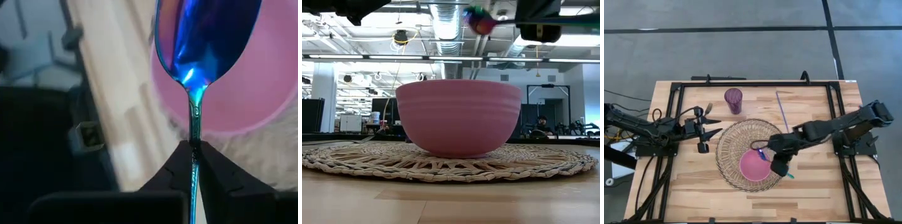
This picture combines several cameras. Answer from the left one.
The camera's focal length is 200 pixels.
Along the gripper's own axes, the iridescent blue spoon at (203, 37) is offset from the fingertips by 0 in to the right, 2 in up and 0 in forward.
